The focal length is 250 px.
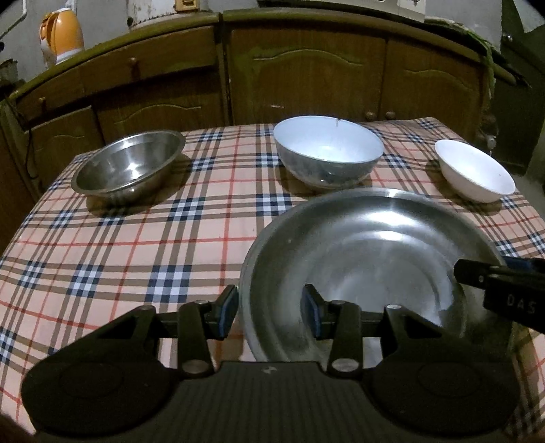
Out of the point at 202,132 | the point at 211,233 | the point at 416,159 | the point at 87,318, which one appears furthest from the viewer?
the point at 202,132

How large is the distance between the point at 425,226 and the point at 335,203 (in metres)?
0.086

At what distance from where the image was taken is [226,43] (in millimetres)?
452

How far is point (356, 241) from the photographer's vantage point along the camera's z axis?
20.1 cm

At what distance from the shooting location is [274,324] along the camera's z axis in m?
0.149

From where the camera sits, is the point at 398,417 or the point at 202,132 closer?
the point at 398,417

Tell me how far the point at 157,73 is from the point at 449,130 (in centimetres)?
72.4

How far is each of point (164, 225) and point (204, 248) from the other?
6.3 centimetres

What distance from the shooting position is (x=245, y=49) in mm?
464

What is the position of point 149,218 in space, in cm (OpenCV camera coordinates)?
(-14.3, -1.6, 27.3)

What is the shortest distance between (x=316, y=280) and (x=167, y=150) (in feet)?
0.918

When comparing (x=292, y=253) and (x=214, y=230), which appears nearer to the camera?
(x=292, y=253)

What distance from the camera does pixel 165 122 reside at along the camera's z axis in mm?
580

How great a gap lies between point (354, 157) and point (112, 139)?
65.9 centimetres

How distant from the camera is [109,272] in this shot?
0.217 m

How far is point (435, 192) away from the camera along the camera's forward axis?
0.310 meters

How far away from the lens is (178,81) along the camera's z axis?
50.9 cm

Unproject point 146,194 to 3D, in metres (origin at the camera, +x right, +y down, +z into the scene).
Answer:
(-0.159, -0.047, 0.292)

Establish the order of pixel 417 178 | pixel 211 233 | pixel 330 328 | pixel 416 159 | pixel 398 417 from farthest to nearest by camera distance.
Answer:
pixel 416 159
pixel 417 178
pixel 211 233
pixel 330 328
pixel 398 417

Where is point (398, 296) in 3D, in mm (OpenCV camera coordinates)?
(97, 49, 173)

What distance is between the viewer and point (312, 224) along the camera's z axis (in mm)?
195

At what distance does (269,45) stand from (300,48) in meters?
0.070
